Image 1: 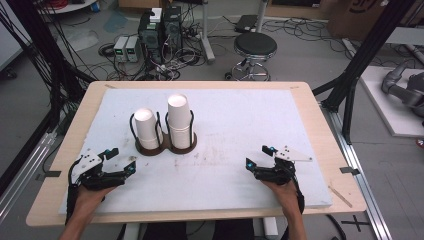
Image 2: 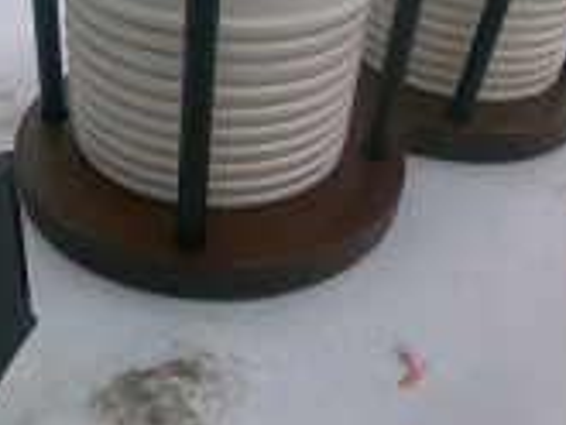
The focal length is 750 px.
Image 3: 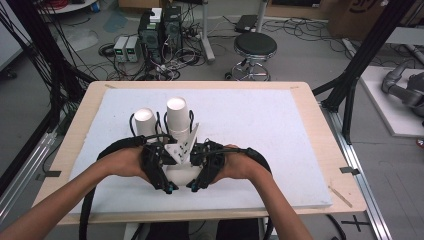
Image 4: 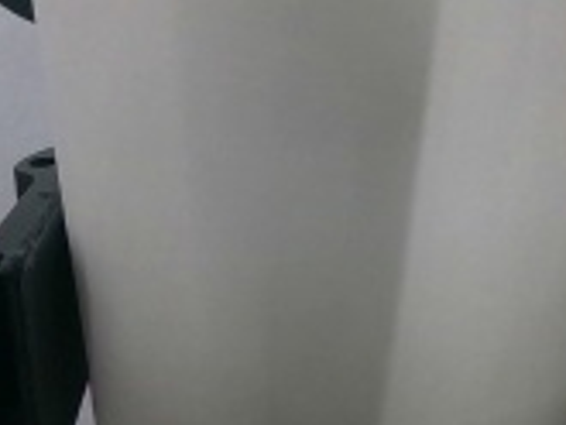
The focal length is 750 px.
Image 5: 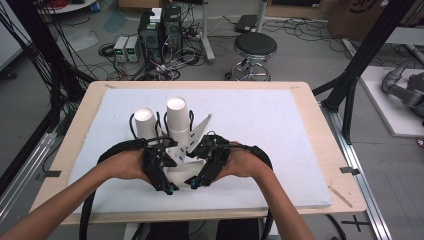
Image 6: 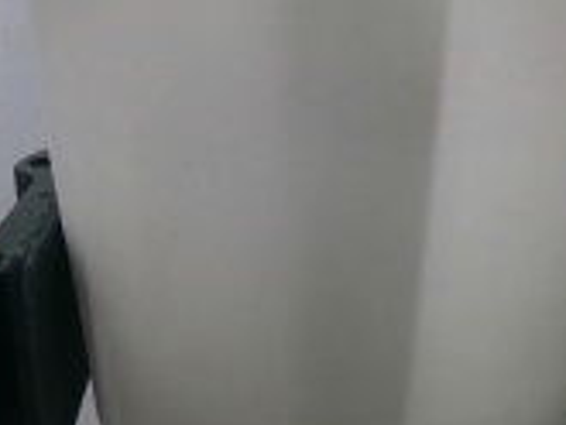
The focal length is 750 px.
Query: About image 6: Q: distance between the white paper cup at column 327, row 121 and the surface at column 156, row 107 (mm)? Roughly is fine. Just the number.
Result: 16
